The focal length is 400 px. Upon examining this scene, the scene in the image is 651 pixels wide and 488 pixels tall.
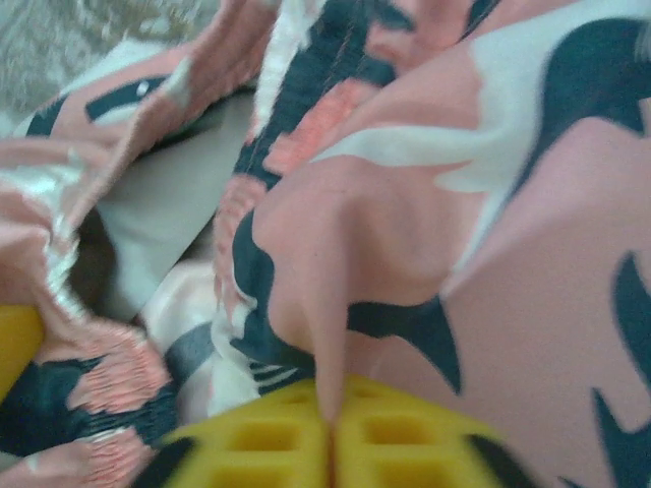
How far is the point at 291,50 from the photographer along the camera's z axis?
4.69 inches

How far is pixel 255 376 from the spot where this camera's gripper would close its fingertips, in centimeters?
2.4

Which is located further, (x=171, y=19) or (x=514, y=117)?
(x=171, y=19)

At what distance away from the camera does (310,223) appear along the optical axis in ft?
0.295

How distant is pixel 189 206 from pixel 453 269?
95 mm

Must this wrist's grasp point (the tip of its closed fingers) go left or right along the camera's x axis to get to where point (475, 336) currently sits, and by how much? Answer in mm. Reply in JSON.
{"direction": "right", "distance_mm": 42}

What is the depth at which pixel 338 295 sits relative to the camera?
84 mm

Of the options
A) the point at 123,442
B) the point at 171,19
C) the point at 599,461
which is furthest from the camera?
the point at 171,19

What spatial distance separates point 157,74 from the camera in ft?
0.492

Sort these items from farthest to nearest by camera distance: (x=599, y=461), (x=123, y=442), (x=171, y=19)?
1. (x=171, y=19)
2. (x=123, y=442)
3. (x=599, y=461)

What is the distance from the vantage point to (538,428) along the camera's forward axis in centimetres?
11.0

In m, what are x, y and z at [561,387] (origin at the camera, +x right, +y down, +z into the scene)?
(0.066, 0.040, 0.110)

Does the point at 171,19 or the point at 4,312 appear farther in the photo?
the point at 171,19

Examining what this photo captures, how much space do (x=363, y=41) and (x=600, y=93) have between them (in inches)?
2.79

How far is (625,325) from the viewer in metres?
0.109

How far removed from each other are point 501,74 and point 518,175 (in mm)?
29

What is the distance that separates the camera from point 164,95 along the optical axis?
12.5 centimetres

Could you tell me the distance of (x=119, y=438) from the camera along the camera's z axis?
0.422 ft

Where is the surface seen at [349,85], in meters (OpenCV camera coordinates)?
(0.007, -0.046, 0.115)

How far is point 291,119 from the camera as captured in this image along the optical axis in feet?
0.380

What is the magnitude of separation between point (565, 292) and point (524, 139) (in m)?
0.045

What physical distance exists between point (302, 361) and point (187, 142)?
9.6 centimetres

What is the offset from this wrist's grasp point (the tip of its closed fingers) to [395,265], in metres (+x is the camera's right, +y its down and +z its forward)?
(0.017, -0.030, 0.014)

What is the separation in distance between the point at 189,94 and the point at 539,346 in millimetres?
133

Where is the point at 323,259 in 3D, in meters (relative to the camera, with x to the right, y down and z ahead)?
(-0.001, 0.003, 0.085)

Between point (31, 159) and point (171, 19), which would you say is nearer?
point (31, 159)

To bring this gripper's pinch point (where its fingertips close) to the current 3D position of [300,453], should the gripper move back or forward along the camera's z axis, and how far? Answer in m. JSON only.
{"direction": "back", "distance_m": 0.035}
